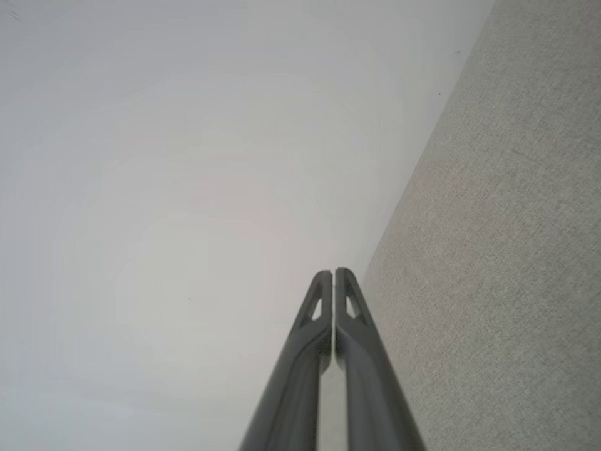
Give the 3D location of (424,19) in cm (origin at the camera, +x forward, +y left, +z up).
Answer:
(43.7, -18.4, 30.6)

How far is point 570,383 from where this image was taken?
13.5 cm

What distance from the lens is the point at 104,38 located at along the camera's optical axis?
0.435m

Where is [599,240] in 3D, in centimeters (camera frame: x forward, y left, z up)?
(13.6, -14.6, -0.8)

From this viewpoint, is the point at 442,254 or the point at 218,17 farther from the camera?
the point at 218,17

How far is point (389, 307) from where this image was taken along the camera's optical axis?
0.336 meters

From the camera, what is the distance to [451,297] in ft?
0.766

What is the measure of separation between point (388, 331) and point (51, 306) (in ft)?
2.071

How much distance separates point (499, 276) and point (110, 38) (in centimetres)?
54.5

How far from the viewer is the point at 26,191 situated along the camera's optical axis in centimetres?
51.7

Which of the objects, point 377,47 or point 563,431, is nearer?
point 563,431

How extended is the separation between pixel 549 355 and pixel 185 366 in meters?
0.715

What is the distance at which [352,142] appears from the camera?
1.624 ft

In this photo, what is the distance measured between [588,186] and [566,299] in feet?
0.197

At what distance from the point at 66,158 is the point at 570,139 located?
620mm

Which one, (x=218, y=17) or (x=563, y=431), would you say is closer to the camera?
(x=563, y=431)

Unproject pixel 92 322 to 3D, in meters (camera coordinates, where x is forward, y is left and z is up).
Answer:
(0.630, 0.404, -0.189)

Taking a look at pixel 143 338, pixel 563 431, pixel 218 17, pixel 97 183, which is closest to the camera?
pixel 563 431

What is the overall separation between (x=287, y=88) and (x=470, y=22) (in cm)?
29.2

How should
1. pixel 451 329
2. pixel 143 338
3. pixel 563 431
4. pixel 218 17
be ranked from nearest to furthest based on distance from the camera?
pixel 563 431 < pixel 451 329 < pixel 218 17 < pixel 143 338

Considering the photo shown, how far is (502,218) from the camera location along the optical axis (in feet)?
0.664

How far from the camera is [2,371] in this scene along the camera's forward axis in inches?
26.79

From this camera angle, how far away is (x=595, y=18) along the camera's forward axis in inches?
6.56
